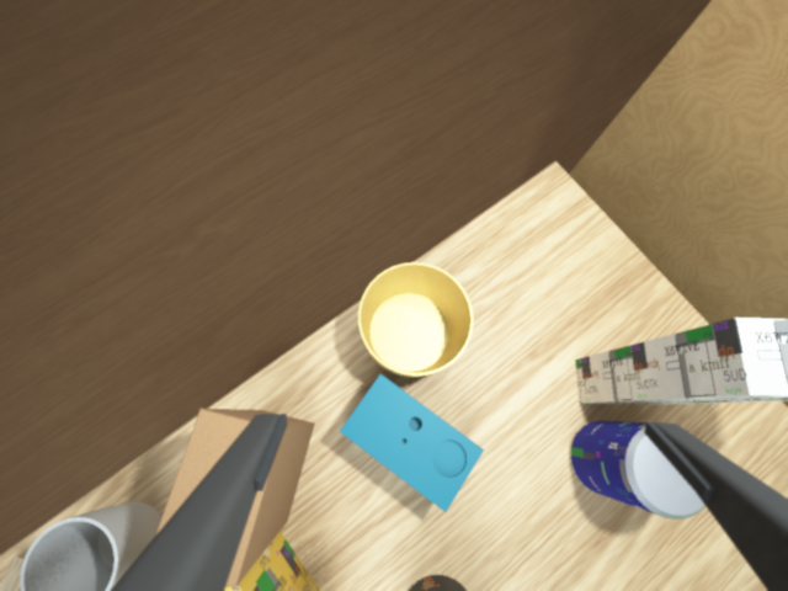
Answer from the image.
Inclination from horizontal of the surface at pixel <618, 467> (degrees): 90
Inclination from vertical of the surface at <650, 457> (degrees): 90
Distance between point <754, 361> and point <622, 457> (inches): 5.4
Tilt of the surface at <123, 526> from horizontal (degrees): 88
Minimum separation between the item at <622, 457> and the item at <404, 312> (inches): 6.0
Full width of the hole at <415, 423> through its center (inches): 0.5
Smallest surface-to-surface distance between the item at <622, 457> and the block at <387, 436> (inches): 4.1
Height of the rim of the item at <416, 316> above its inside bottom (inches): 2.9
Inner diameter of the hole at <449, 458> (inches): 1.3
